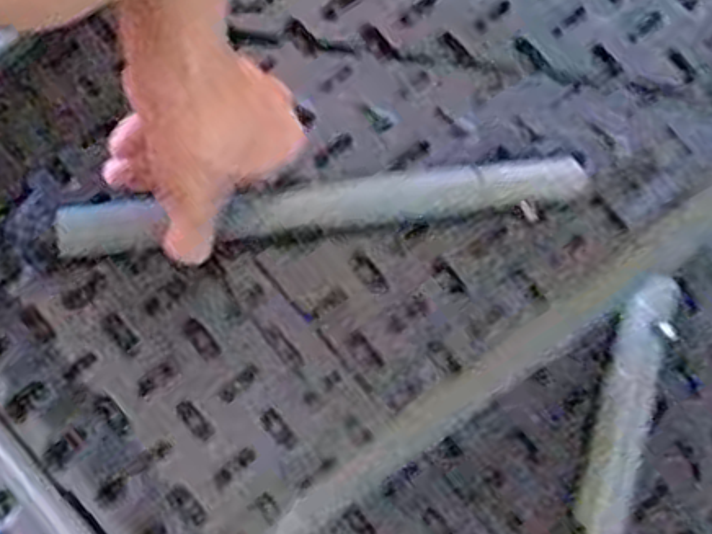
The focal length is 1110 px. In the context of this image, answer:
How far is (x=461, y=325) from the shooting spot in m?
0.605

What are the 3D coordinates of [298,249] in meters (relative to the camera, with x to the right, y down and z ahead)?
(-0.031, -0.010, 0.596)

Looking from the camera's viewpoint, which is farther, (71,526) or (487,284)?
(487,284)

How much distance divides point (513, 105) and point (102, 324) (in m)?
0.256

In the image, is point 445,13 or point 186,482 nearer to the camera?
point 186,482

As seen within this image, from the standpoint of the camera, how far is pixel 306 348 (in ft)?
1.943

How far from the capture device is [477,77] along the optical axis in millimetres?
629

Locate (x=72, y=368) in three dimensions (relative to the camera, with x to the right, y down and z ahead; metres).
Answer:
(-0.147, 0.053, 0.570)

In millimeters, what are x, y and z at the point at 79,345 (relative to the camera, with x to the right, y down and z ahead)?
(-144, 41, 572)

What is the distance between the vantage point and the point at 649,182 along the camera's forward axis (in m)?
0.645

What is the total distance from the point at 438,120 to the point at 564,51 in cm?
8.4

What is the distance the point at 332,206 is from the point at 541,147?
0.125 metres

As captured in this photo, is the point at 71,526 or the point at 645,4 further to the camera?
the point at 645,4

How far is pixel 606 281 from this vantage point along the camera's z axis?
2.015 feet

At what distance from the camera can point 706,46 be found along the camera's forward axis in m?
0.658

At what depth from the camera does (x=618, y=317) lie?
610mm

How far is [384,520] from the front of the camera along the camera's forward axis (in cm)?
59.0

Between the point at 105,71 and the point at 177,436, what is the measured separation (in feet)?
0.656

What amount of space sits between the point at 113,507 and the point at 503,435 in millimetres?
205

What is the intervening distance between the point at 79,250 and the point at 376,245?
0.158 meters

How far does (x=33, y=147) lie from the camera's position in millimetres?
578
